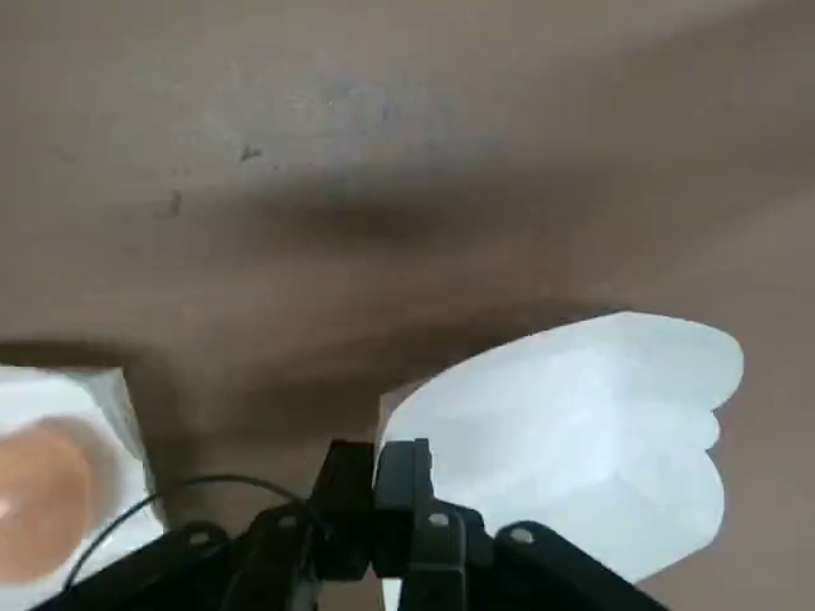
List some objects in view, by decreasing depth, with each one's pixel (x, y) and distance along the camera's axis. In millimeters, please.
1. white square container: [94, 406]; 183 mm
2. brown egg: [46, 479]; 177 mm

